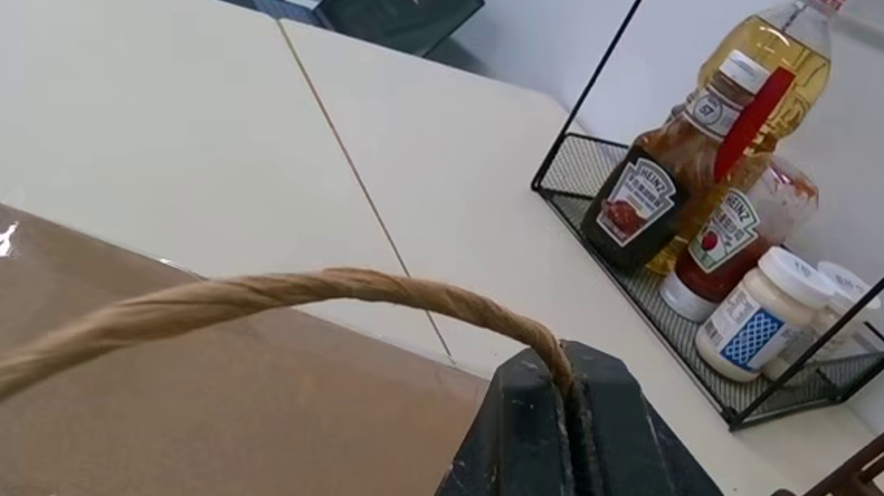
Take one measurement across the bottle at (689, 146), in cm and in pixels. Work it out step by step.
True span ≈ 18.6 cm
Endpoints: (604, 259), (754, 63)
Span in the image = √((754 - 604)² + (259 - 63)²) = 247 px
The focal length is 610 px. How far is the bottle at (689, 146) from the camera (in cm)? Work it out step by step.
Distance = focal length × true span / span in the image = 610 × 18.6 / 247 = 45.9 cm
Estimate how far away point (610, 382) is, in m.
0.08
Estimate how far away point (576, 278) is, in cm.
49.4
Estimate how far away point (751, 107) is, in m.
0.46
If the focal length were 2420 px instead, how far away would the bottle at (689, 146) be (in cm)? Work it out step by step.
Distance = focal length × true span / span in the image = 2420 × 18.6 / 247 = 182.2 cm
